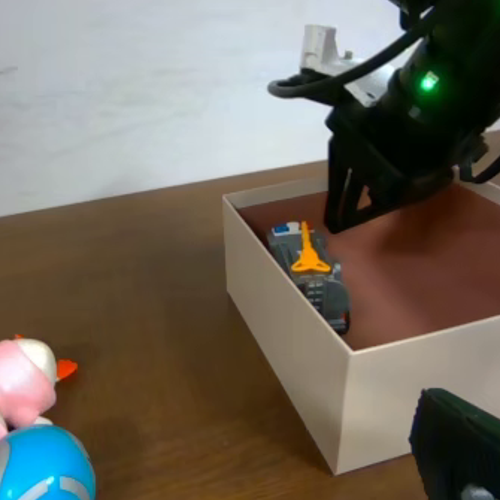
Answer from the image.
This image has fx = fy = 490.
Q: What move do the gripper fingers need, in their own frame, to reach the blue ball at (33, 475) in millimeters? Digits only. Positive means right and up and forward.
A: (-69, -120, +81)
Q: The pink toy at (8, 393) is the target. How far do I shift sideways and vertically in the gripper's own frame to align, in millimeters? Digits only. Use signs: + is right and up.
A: (-109, -141)
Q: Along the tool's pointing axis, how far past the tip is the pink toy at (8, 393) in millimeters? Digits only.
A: 157
